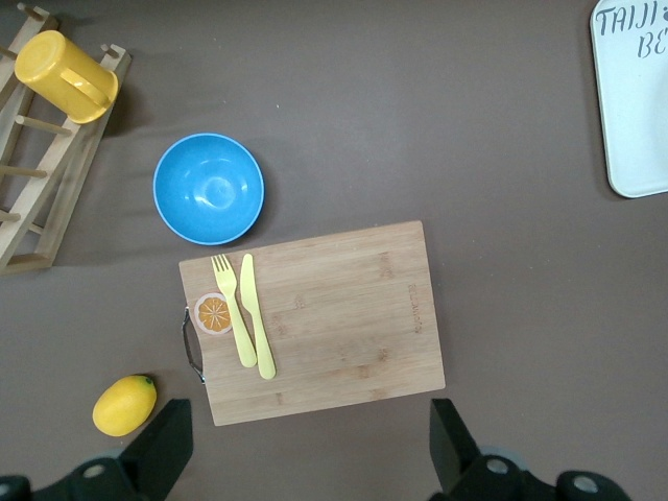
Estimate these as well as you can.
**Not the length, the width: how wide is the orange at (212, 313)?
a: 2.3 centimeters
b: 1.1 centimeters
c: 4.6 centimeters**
c

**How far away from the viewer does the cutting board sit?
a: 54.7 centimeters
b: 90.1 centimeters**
a

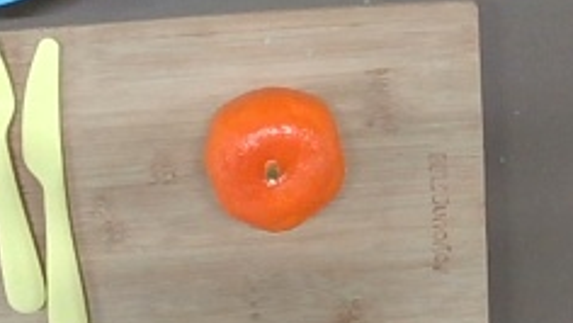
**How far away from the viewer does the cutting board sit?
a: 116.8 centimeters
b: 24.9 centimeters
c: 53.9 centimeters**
c

